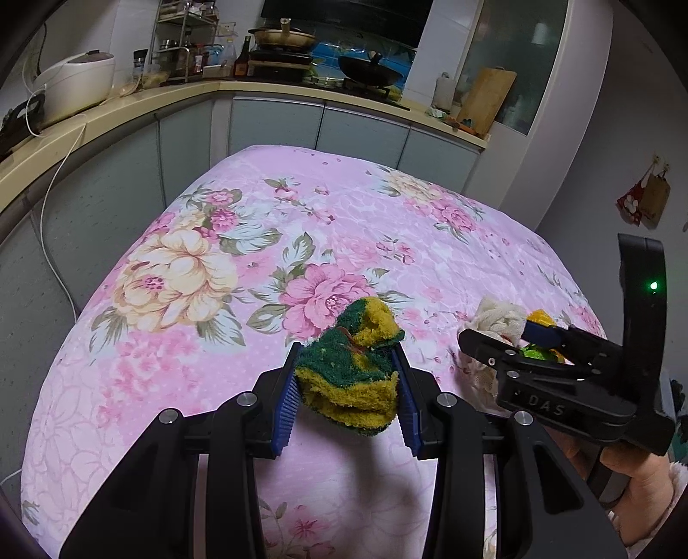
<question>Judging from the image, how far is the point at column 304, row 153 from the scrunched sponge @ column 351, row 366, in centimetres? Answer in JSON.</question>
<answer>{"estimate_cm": 36.2}</answer>
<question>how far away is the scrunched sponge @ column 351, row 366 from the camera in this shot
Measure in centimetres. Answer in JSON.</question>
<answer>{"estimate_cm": 9.5}</answer>
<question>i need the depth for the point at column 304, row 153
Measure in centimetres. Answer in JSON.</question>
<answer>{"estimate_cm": 36.7}</answer>
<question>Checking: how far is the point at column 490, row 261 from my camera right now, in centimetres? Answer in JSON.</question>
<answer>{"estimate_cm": 30.7}</answer>
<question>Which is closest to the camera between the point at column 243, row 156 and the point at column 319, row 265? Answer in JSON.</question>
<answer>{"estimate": "point at column 319, row 265"}</answer>
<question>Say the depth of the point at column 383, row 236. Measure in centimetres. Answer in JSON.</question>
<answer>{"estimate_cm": 27.8}</answer>
